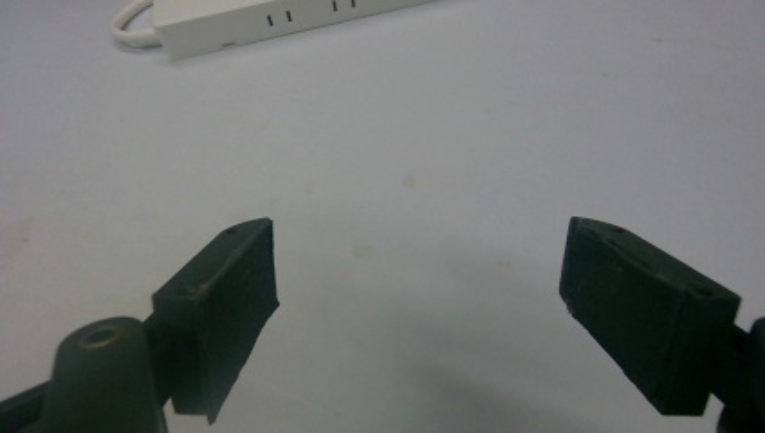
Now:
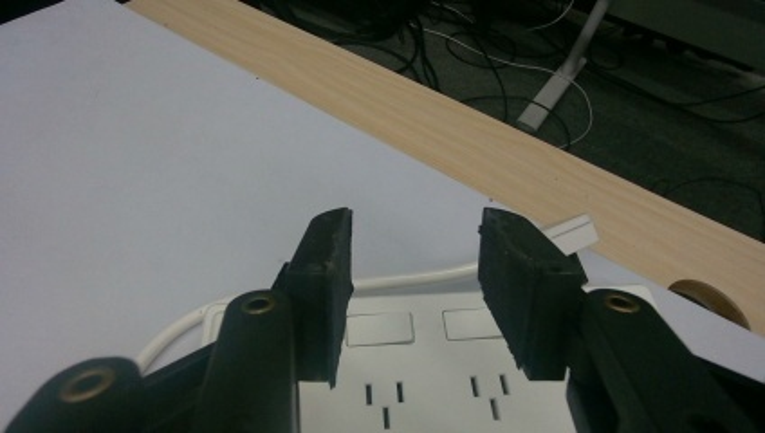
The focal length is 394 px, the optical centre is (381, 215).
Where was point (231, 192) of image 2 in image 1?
out of view
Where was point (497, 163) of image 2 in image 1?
out of view
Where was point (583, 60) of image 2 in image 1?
out of view
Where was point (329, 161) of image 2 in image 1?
out of view
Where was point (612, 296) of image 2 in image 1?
on the gripper
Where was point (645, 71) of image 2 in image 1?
out of view
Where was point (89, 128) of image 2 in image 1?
out of view
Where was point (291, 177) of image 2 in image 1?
out of view
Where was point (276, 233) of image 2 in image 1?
out of view
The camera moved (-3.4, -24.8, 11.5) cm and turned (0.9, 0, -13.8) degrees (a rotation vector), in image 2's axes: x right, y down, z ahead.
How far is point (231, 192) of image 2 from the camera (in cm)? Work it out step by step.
In image 1: out of view, so can't triangulate
Depth by eye ≈ 24.2 cm
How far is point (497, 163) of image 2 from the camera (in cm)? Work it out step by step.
In image 1: out of view, so can't triangulate
Depth by eye ≈ 30.2 cm
